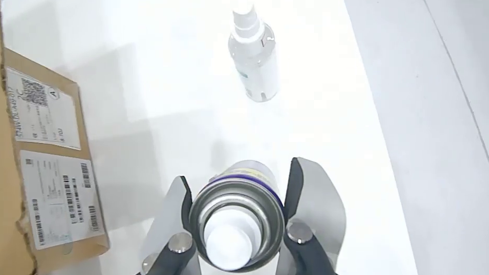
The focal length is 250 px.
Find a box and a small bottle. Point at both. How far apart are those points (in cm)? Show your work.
Box: pixel (9, 200), depth ≈ 19.8 cm
Small bottle: pixel (251, 43), depth ≈ 18.7 cm
Gap across the image ≈ 23.0 cm
Depth gap = 19.8 - 18.7 = 1.1 cm
Distance = √(gap across the image² + depth gap²) = √(23.0² + 1.1²) = 23.0 cm
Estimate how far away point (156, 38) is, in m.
0.323
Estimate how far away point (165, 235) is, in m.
0.093
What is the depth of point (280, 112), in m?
0.293
